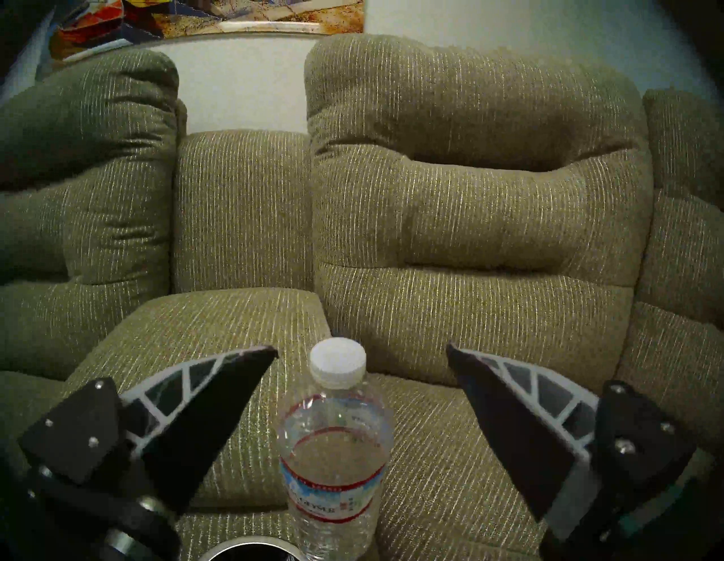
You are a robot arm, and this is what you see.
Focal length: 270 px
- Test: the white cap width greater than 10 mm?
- yes
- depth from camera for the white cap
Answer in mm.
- 127 mm
